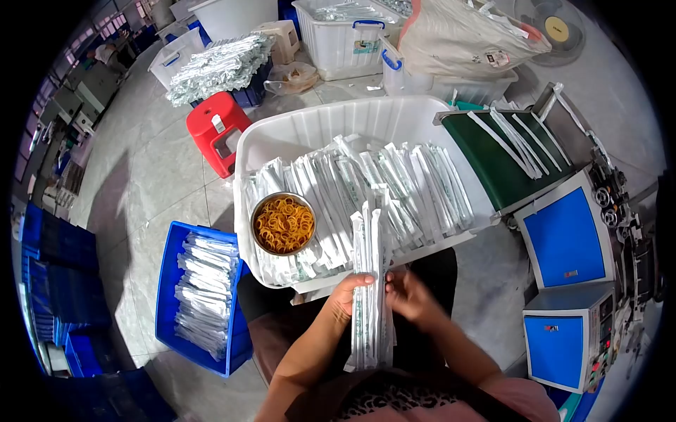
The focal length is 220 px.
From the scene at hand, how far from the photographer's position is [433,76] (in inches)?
26.59

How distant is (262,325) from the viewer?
1.341 feet

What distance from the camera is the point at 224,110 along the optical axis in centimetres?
72.7

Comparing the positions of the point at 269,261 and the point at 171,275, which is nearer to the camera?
the point at 269,261

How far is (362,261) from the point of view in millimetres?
356

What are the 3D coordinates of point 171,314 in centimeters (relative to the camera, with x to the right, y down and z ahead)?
(-75.5, 39.6, 67.1)

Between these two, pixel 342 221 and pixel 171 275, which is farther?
pixel 171 275

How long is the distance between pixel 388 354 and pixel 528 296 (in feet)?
3.418

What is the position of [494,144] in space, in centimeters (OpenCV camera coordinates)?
(47.8, -25.6, 52.5)

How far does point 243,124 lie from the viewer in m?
0.851

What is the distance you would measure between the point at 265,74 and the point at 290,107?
29.7 cm

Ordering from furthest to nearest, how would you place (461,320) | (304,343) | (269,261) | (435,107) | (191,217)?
(191,217) > (461,320) > (435,107) > (269,261) > (304,343)

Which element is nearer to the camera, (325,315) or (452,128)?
(325,315)

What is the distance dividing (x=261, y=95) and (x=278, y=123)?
2.646 ft

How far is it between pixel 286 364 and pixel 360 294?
0.177 metres

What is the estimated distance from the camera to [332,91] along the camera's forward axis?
1.149 meters

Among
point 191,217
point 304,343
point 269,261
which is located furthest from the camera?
point 191,217

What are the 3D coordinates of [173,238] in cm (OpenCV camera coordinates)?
(-70.3, 5.4, 69.7)

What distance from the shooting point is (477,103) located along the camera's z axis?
82.7 centimetres

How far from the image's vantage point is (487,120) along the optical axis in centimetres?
53.9

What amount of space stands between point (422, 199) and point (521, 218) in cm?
64.2

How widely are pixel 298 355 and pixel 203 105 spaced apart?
3.634 ft

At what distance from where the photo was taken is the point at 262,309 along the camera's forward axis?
0.431 m
